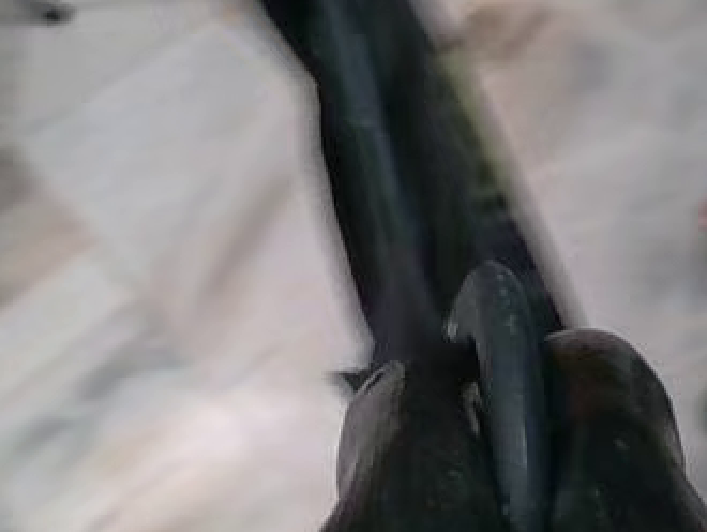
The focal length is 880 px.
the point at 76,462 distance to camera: 104cm
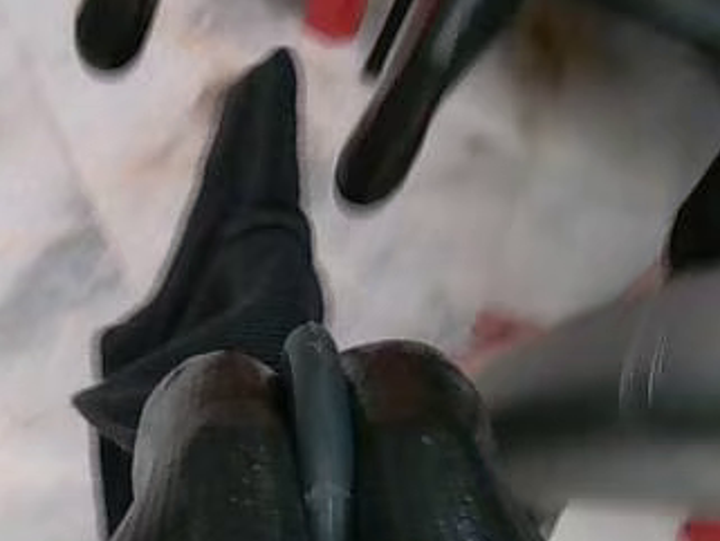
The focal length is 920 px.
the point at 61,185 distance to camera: 98cm
